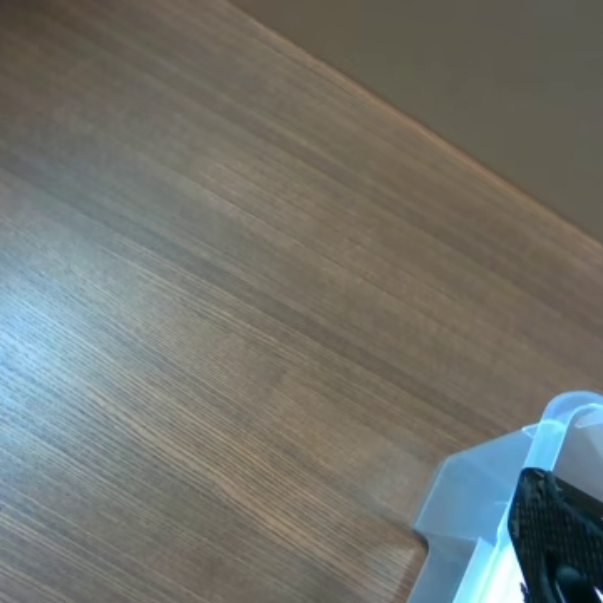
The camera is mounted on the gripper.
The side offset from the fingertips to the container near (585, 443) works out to 18.8 centimeters right.
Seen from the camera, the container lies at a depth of 30.7 centimeters.
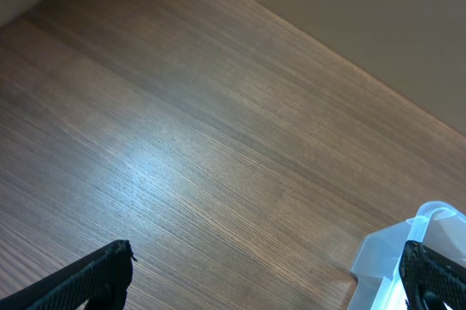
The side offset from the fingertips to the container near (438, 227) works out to 18.8 centimeters right.
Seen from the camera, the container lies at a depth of 30.7 centimeters.
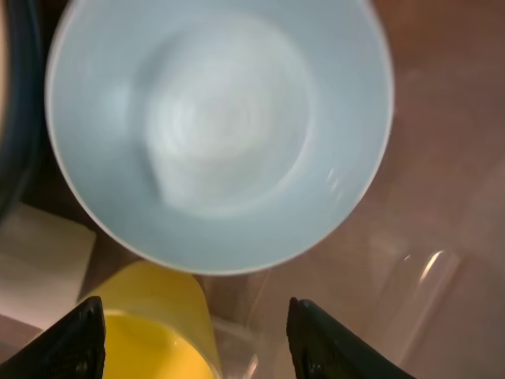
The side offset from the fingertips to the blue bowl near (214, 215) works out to 0.4 centimeters right.
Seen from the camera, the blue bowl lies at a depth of 16.3 centimeters.
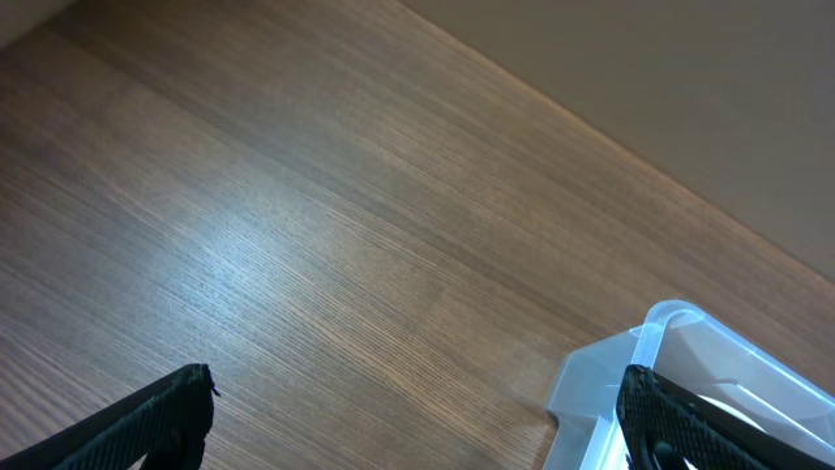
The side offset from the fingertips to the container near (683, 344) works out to 19.1 centimeters right.
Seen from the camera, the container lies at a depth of 30.3 centimeters.
